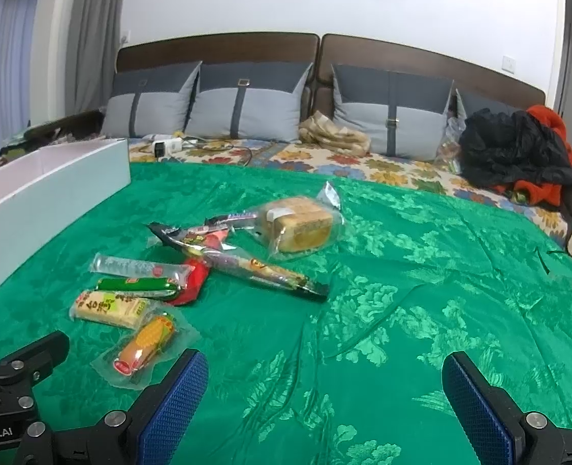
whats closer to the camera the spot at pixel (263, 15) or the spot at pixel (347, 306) The spot at pixel (347, 306)
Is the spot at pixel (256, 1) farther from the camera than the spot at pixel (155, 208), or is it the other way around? The spot at pixel (256, 1)
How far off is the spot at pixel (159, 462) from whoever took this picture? 6.3 centimeters
